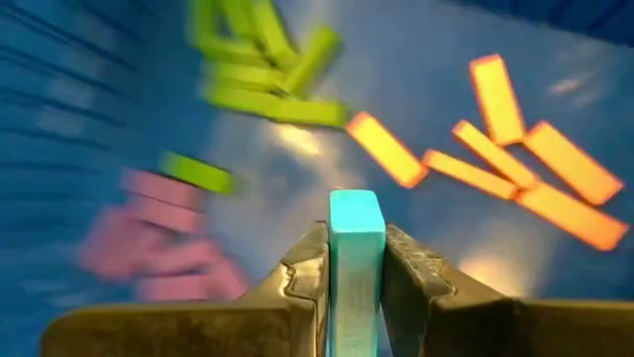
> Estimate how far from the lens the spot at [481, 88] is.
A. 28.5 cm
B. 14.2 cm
A. 28.5 cm
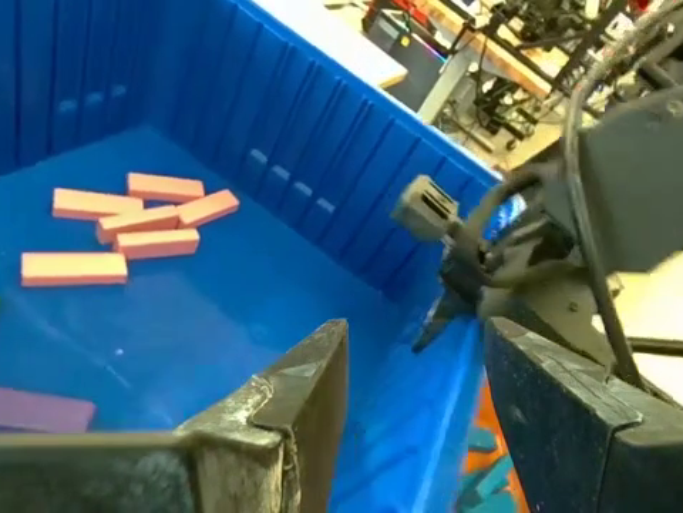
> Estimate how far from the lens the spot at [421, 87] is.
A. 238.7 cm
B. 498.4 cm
A. 238.7 cm
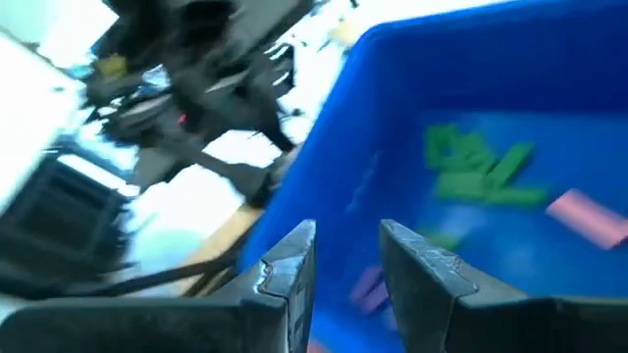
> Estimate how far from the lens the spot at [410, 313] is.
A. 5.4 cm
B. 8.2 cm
B. 8.2 cm
